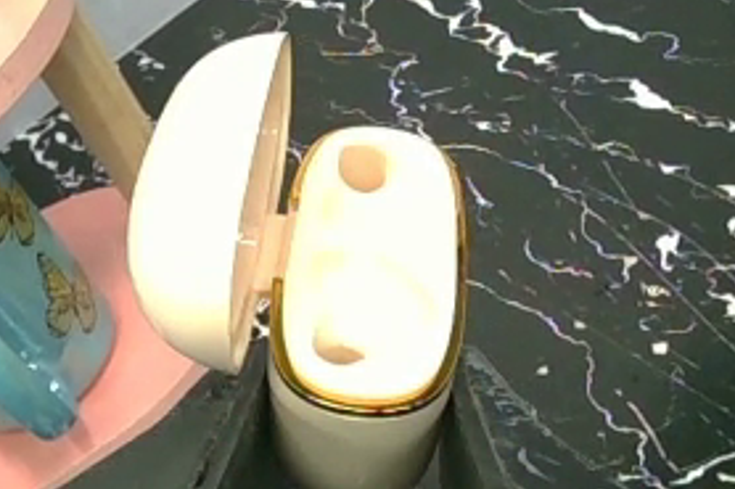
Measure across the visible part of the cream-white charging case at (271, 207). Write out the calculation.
Physical span: about 4.9 cm
Edges: (172, 95), (443, 403)
Apparent span = sqrt((443 - 172)^2 + (403 - 95)^2) = 410 px
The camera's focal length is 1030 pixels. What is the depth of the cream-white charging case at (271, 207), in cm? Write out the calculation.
Depth = focal length * physical span / apparent span = 1030 * 4.9 / 410 = 12.3 cm
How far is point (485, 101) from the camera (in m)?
0.560
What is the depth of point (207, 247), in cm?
10.8
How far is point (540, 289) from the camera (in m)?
0.462
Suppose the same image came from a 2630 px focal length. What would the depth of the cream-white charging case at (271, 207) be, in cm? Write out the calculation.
Depth = focal length * physical span / apparent span = 2630 * 4.9 / 410 = 31.4 cm
